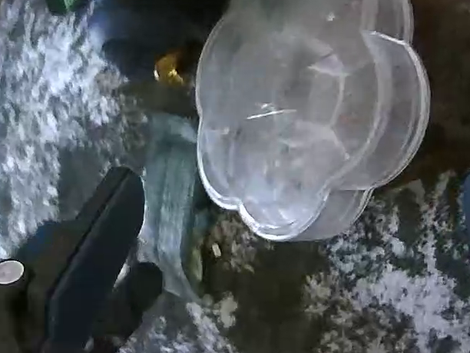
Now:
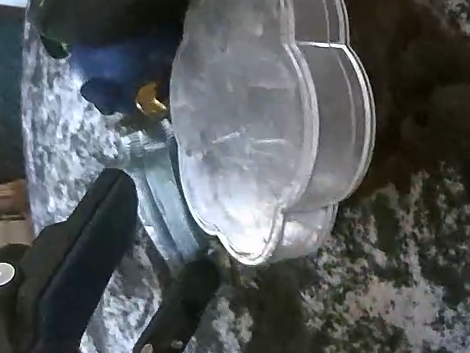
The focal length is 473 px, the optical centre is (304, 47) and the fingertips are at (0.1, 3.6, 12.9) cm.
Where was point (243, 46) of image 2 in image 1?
[304, 29]
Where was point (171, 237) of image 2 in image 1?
[161, 215]
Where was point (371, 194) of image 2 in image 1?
[398, 187]
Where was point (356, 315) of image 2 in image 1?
[365, 302]
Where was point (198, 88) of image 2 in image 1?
[239, 63]
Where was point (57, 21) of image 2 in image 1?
out of view
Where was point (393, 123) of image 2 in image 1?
[440, 121]
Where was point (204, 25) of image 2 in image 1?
[258, 5]
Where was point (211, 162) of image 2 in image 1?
[242, 138]
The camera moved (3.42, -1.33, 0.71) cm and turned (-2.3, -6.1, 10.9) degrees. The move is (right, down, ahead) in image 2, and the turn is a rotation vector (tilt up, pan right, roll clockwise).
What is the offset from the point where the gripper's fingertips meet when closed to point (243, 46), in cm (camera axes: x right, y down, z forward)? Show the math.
In image 1: (304, 29)
Lens distortion: small
Corrected for the turn = (304, 29) rotated by (2.3, 6.1, -10.9) degrees = (349, 5)
Disparity in x = 349 - 243 = 106 px
Pixels from centre = 349 - 304 = 45 px
Depth = (focal length × move right - pixels from centre × move ahead) / disparity = (473 × 3.42 - 45 × 0.71) / 106 = (1617.66 - 31.95) / 106 = 1585.71 / 106 = 15.0 cm
Right of the camera = (x - centre x) × depth / focal length = (243 - 304) × 15.0 / 473 = -1.9 cm
Down from the camera = (y - centre y) × depth / focal length = (46 - 47) × 15.0 / 473 = 0.0 cm
Offset = (right, down, depth) - fingertips = (-1.9, 0.0, 15.0) - (0.1, 3.6, 12.9) = (-2.0, -3.6, 2.1) cm
Between the fingers? no
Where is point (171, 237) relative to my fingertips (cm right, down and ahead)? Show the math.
In image 1: (161, 215)
Lens distortion: large, but it mostly cancels out here
Corrected for the turn = (161, 215) rotated by (2.3, 6.1, -10.9) degrees = (247, 209)
Disparity in x = 247 - 171 = 76 px
Pixels from centre = 247 - 304 = -57 px
Depth = (focal length × move right - pixels from centre × move ahead) / disparity = (473 × 3.42 - (-57) × 0.71) / 76 = (1617.66 - (-40.47)) / 76 = 1658.13 / 76 = 21.8 cm
Right of the camera ≈ -6.7 cm
Down from the camera ≈ 9.6 cm
Offset = (right, down, depth) - fingertips = (-6.7, 9.6, 21.8) - (0.1, 3.6, 12.9) = (-6.8, 6.0, 8.9) cm
Between the fingers? no
